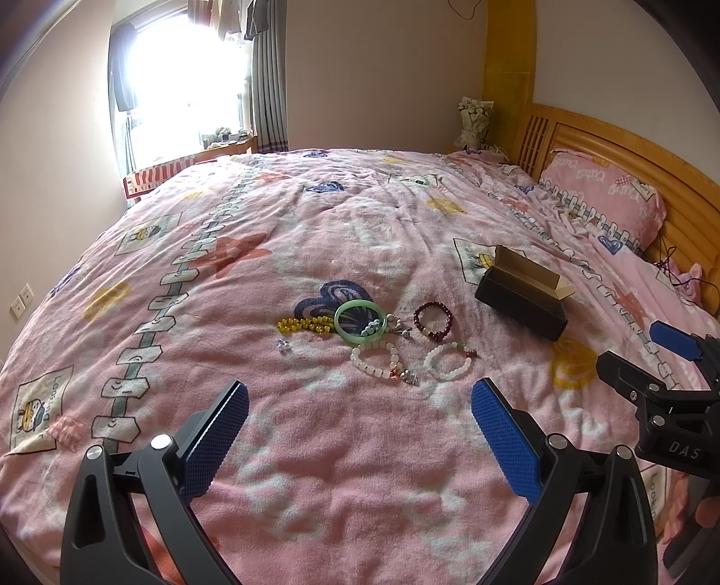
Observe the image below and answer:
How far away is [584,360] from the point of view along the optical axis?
325mm

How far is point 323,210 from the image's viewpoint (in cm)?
67.8

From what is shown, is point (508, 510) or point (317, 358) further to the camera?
point (317, 358)

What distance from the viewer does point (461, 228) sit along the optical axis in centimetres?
63.4

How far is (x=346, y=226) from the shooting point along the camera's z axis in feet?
1.97

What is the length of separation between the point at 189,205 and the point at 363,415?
804 mm

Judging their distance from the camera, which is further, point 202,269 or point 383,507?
point 202,269

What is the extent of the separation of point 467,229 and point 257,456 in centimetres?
64.3

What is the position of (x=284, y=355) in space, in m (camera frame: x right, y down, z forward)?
(-0.092, 0.057, 0.334)

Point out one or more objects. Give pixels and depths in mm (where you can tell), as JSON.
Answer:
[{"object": "dark red bead bracelet", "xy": [433, 321]}, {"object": "window", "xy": [185, 86]}, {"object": "green bangle", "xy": [360, 321]}, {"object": "open black box", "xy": [522, 297], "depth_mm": 346}]

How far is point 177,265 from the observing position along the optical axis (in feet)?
1.50

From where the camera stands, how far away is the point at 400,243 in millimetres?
543

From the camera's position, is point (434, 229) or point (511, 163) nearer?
point (434, 229)

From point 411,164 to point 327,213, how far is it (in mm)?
674

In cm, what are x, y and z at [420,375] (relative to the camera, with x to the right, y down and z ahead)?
(7.6, 8.0, 32.9)

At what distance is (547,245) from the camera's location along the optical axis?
23.24 inches

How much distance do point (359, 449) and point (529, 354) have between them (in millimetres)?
277

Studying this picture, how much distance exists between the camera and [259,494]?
203mm
